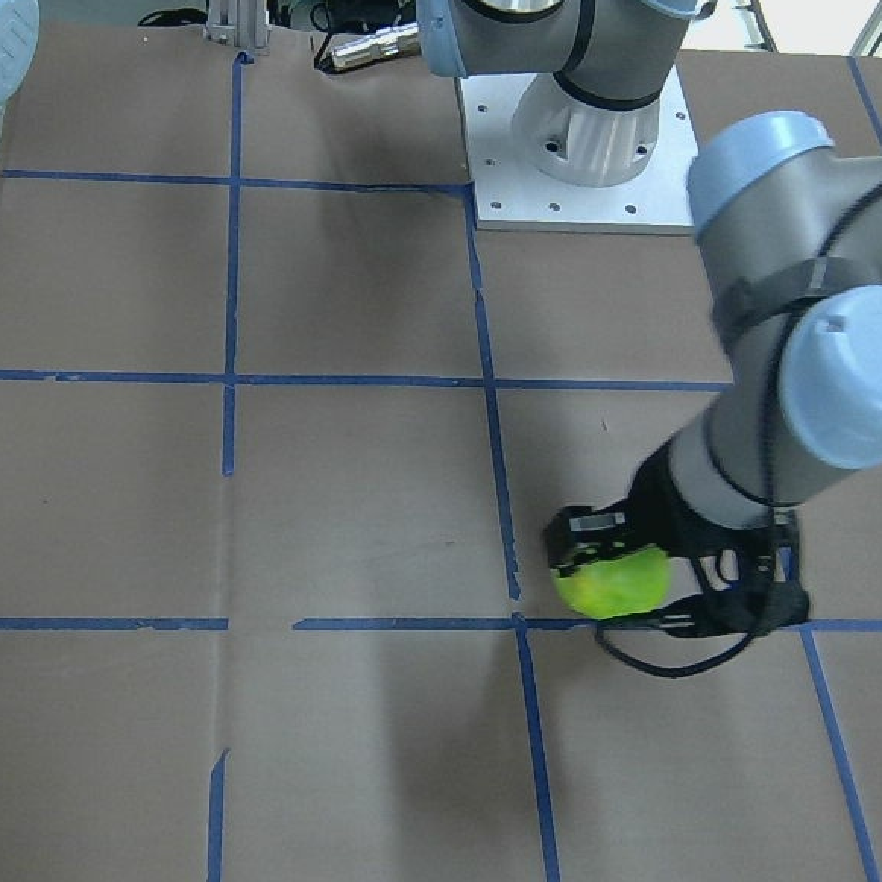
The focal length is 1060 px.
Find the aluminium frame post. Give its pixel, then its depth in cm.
(239, 14), 115.8 cm
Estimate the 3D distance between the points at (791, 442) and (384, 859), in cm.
43.0
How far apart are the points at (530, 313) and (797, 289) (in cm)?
52.4
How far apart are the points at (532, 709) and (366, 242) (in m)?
0.489
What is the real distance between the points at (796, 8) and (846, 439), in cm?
227.2
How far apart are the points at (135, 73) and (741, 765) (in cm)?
91.4
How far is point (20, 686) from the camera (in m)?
0.823
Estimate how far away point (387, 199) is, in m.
1.090
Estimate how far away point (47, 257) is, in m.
1.033
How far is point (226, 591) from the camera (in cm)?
86.6
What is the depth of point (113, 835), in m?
0.769
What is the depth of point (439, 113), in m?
1.153
